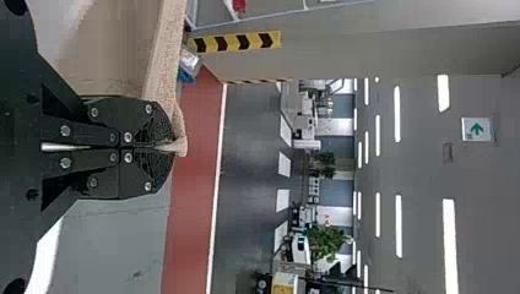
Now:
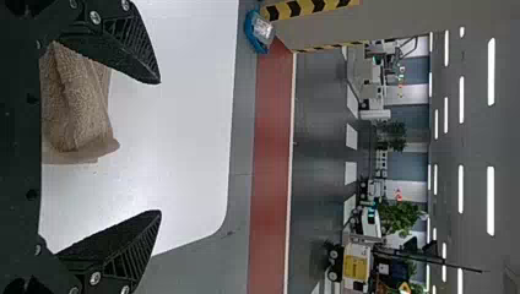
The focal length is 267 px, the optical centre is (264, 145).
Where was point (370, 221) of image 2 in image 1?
[300, 247]
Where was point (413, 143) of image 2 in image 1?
[342, 172]
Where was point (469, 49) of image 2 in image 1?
[382, 92]
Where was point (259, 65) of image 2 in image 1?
[184, 94]
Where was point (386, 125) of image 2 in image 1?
[318, 154]
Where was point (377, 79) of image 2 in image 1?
[308, 111]
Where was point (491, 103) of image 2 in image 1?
[398, 140]
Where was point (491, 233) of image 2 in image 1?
[399, 256]
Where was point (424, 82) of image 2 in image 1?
[350, 117]
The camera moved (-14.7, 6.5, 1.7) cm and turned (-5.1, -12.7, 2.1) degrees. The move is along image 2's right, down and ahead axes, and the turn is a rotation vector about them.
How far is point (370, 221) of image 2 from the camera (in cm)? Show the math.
Same point in image 1: (300, 247)
Lens distortion: small
Corrected for the turn = (300, 247) rotated by (5.1, 12.7, -2.1) degrees = (365, 223)
Parallax in x = 365 - 370 = -5 px, too small to triangulate
Depth by eye ≈ 671.8 cm
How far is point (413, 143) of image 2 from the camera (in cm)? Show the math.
Same point in image 1: (342, 172)
Lens distortion: small
Corrected for the turn = (342, 172) rotated by (5.1, 12.7, -2.1) degrees = (412, 145)
Parallax in y = 145 - 143 = 2 px, too small to triangulate
Depth by eye ≈ 1371.9 cm
